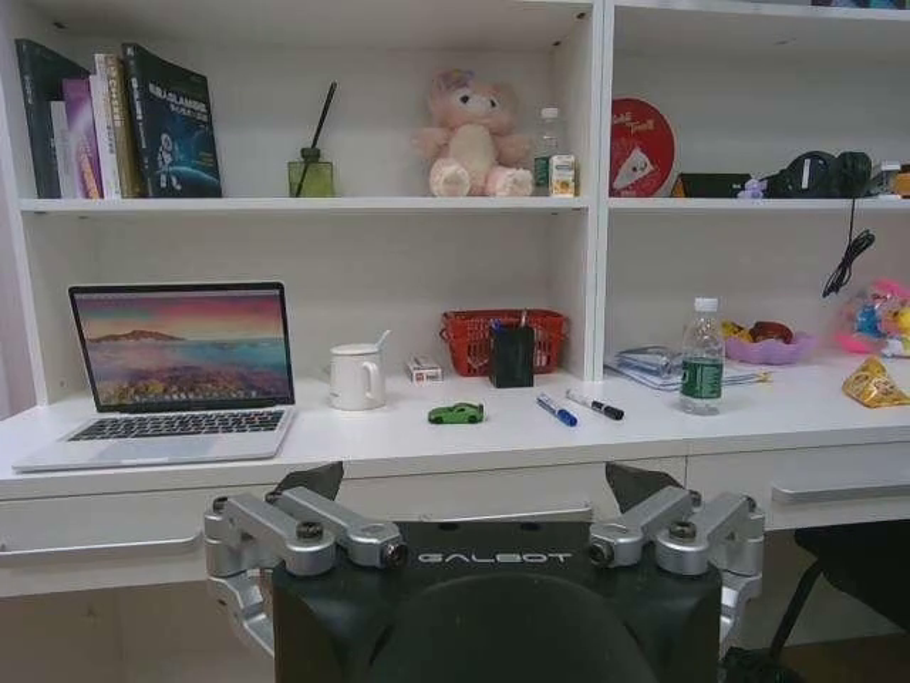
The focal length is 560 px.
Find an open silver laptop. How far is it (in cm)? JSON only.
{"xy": [178, 370], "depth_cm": 84.3}
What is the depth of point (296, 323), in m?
1.180
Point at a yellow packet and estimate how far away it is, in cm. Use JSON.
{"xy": [870, 384], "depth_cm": 89.3}
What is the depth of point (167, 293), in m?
0.770
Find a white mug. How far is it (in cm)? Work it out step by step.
Pixel: (356, 377)
Opposite edges: (359, 343), (359, 410)
Size in pixels = 410 − 343 = 67 px
True size ≈ 10.8 cm
Depth = focal length × true size ÷ size in pixels = 560 × 10.8 ÷ 67 = 90.3 cm
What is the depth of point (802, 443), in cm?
76.9
